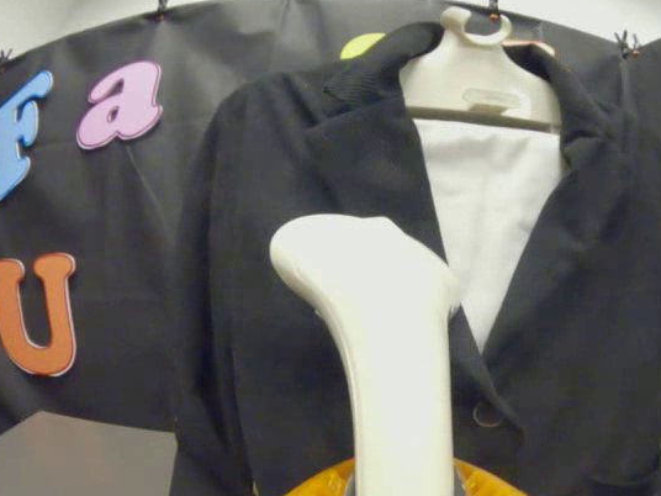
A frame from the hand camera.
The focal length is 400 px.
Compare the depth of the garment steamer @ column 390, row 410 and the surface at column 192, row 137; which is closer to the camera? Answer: garment steamer @ column 390, row 410
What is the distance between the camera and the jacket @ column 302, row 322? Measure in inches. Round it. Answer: 9
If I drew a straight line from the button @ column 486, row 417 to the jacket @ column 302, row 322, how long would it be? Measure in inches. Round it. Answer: 5
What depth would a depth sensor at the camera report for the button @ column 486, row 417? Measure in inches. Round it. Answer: 8
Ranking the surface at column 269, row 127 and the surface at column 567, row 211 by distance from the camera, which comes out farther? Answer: surface at column 269, row 127
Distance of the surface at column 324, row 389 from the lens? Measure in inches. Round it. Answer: 9
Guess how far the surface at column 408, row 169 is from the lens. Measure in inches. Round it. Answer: 9
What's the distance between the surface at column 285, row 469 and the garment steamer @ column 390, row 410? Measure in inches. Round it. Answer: 7
